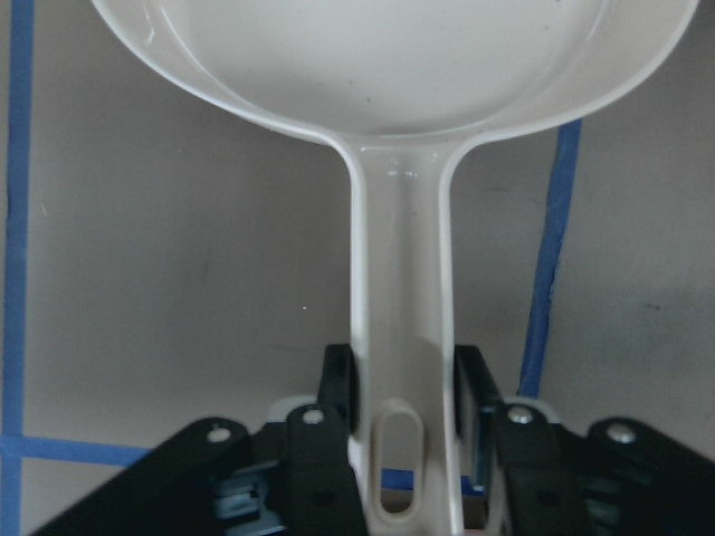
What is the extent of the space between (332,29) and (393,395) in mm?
138

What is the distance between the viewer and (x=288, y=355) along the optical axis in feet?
0.806

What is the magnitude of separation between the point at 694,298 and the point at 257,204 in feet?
0.689

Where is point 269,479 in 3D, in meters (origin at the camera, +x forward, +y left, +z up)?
(0.104, 0.019, -0.042)

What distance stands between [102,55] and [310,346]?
0.163 metres

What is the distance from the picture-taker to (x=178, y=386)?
24.6 cm

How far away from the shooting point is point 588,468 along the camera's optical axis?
0.107 m

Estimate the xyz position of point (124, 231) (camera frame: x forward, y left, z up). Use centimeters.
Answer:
(24.1, 11.2, 1.6)

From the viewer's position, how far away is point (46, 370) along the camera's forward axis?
245 mm

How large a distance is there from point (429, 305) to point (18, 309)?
0.661 ft

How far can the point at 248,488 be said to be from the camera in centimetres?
10.2

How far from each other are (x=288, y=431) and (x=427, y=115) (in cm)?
13.7

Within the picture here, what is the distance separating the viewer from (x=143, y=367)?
24.5cm

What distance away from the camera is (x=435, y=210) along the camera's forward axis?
15.8cm

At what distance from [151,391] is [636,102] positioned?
0.863 feet

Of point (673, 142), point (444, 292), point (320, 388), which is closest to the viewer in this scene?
point (320, 388)

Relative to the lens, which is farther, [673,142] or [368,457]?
[673,142]

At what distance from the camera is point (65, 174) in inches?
9.40

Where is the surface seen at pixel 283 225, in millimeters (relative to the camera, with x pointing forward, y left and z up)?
(242, 39, 19)

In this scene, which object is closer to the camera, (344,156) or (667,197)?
(344,156)

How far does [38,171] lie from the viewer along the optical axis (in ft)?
0.783

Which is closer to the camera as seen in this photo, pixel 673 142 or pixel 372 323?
pixel 372 323

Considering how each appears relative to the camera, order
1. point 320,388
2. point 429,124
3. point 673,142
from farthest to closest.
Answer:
point 673,142 > point 429,124 > point 320,388
